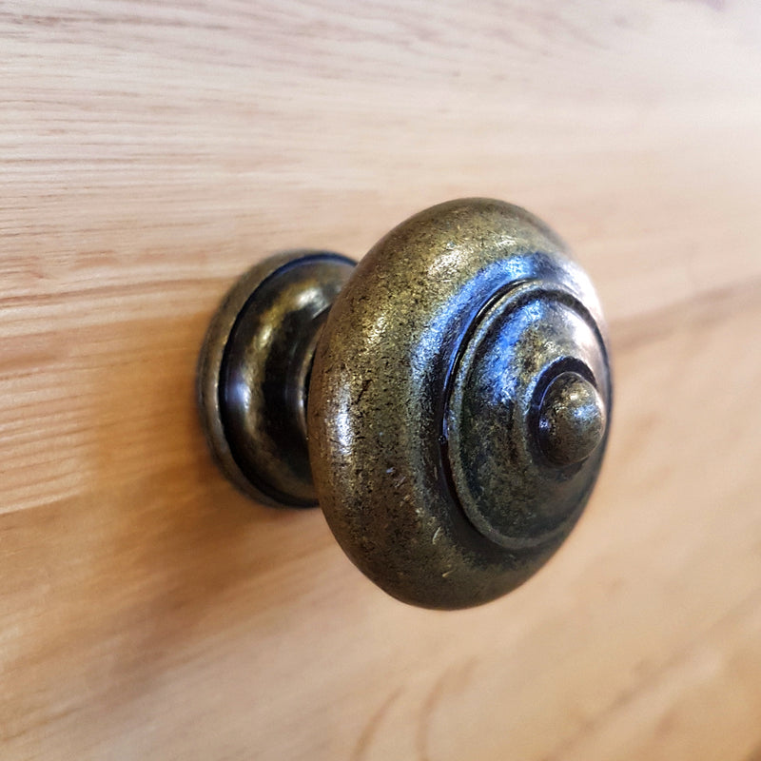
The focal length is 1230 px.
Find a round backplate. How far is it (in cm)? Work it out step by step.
Location: (266, 374)
Edge pixels: (249, 494), (285, 254)
Apparent size = √((285 − 249)² + (494 − 254)²) = 243 px
Real size ≈ 2.4 cm
Distance from the camera = focal length × real size ÷ apparent size = 1230 × 2.4 ÷ 243 = 12.1 cm
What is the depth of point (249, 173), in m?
0.122
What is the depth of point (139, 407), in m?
0.116
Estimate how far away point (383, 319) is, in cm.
10.3
